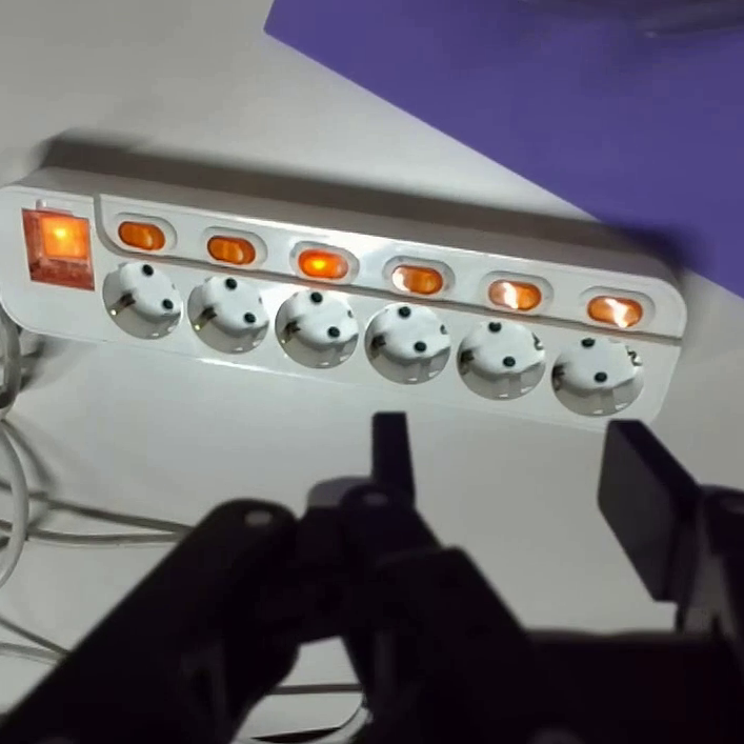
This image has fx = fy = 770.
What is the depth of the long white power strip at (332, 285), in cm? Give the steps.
True size: about 7.7 cm
Edge pixels: (319, 378), (344, 212)
Size in the image = sqrt((344 - 319)^2 + (378 - 212)^2) = 168 px
Distance from the camera = focal length * true size / size in the image = 770 * 7.7 / 168 = 35.3 cm
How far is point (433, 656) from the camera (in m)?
0.085
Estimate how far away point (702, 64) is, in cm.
30.9
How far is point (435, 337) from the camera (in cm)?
35.9
